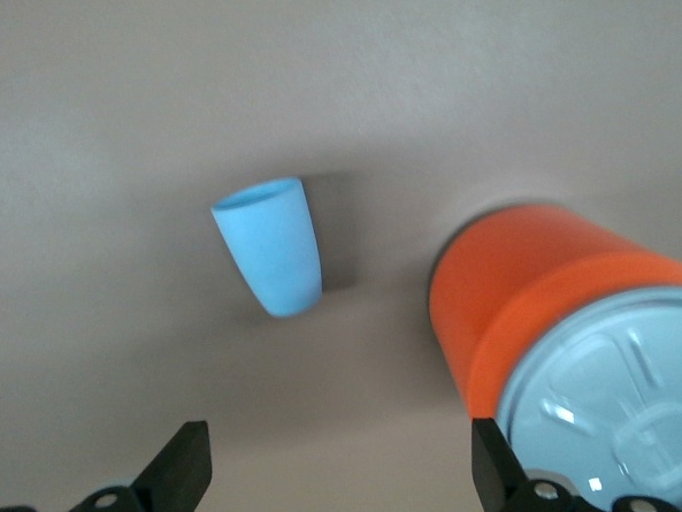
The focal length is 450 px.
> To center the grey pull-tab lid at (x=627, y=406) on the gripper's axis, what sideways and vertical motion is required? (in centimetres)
15.4 centimetres right and 2.9 centimetres down.
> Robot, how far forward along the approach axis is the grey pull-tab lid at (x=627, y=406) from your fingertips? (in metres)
0.078 metres.
